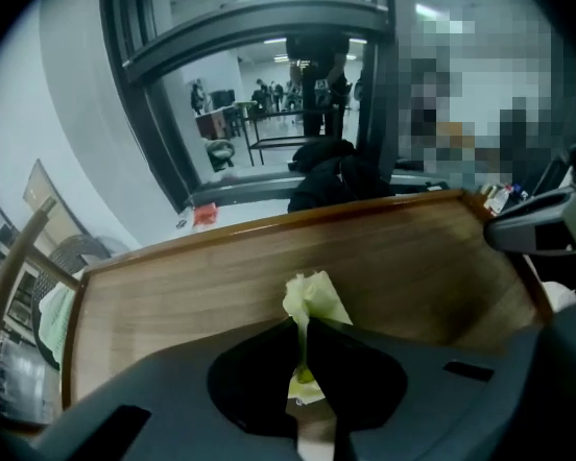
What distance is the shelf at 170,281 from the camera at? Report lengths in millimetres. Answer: ~138 mm
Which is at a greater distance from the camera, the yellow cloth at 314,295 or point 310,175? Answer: Point 310,175
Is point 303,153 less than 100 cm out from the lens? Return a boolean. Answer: True
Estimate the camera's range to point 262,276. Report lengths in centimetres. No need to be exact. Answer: ~13 cm
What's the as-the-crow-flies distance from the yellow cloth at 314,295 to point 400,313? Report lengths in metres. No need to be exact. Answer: ~0.07 m
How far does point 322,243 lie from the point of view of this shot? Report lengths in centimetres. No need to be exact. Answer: ~15 cm
